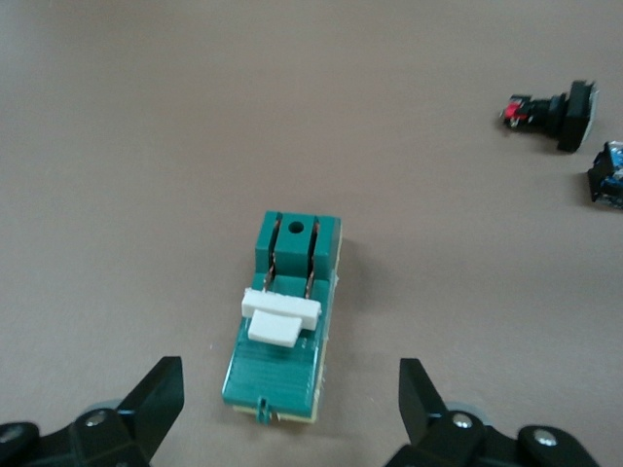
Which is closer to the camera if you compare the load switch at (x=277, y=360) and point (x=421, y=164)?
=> the load switch at (x=277, y=360)
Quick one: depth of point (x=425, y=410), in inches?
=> 4.5 in
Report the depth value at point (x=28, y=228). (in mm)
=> 286 mm
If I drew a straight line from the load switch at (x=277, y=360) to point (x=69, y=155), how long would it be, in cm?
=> 28.6 cm
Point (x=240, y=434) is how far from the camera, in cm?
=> 19.2 cm
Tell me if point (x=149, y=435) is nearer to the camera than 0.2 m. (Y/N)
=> Y
